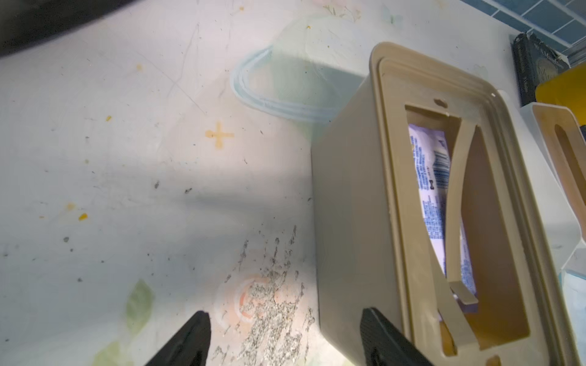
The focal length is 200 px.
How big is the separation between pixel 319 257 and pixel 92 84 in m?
0.222

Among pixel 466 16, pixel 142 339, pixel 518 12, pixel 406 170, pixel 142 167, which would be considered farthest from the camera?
pixel 518 12

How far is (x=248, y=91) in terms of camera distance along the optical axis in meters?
0.201

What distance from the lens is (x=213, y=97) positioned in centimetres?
18.8

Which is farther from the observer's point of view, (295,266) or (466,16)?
(466,16)

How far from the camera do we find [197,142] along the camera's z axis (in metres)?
0.175

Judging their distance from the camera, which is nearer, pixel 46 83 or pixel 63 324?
pixel 63 324

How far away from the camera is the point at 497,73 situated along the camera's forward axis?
375 millimetres

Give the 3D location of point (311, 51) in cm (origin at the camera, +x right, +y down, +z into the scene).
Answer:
(3.0, -15.8, 23.9)

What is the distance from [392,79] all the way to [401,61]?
0.54 inches

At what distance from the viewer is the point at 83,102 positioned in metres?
0.154

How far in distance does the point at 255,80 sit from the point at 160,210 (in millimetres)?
145

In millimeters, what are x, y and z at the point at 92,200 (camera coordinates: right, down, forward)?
(-135, 3, 143)

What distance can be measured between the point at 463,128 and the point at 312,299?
0.168 m

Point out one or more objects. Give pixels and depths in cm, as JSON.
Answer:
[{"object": "purple-and-white tissue paper pack", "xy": [428, 190], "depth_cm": 14.1}]

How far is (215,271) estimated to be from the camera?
0.159 metres

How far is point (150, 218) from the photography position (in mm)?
152

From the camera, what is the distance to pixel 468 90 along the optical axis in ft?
0.480
